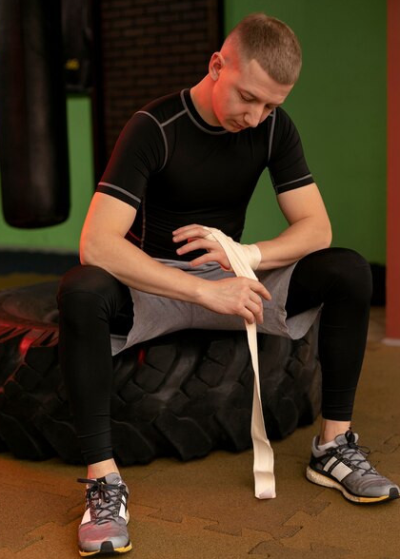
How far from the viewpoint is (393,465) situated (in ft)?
6.88

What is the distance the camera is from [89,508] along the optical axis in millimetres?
1788

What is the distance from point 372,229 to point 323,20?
3.41ft

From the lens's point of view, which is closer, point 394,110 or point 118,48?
point 394,110

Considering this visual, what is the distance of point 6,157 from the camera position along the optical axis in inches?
145

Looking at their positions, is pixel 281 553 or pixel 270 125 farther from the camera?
pixel 270 125

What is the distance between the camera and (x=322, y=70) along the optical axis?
4.24 meters

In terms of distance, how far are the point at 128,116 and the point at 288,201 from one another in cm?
329

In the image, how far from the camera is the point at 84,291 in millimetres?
1827

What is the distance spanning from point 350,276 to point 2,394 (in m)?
0.92

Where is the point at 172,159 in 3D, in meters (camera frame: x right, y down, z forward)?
(-0.06, -0.28, 2.02)

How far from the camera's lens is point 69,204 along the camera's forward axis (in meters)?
3.85

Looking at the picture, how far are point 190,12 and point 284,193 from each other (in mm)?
2999

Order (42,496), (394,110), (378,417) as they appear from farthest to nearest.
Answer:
(394,110) → (378,417) → (42,496)

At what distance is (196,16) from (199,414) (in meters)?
3.21

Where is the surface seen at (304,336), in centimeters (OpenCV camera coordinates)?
(27, 15, 230)

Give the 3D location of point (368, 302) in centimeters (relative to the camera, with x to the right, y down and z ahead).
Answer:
(38, 5, 198)

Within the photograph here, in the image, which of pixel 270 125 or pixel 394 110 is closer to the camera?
pixel 270 125

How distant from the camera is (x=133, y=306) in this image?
77.6 inches

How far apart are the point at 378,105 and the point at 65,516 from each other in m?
2.83

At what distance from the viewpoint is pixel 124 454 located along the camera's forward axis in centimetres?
214

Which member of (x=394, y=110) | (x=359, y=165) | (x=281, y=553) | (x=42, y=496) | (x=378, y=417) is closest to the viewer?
(x=281, y=553)

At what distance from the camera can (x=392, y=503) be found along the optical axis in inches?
74.4
